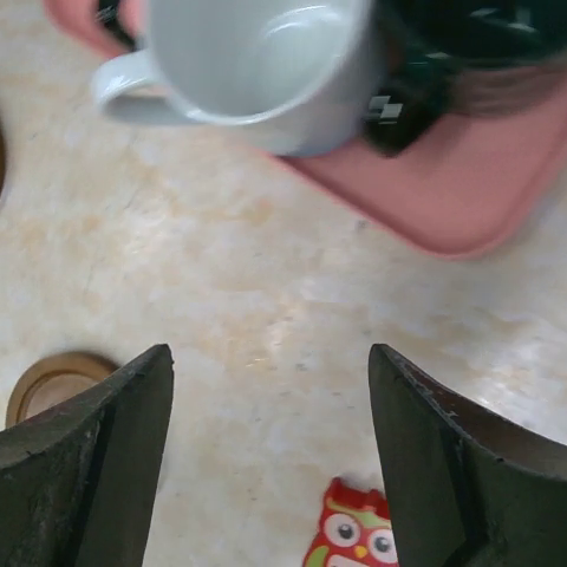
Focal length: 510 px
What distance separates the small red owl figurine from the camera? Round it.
about 26 centimeters

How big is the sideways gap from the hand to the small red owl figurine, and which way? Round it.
4 centimeters to the right

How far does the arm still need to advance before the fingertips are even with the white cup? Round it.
about 17 centimeters

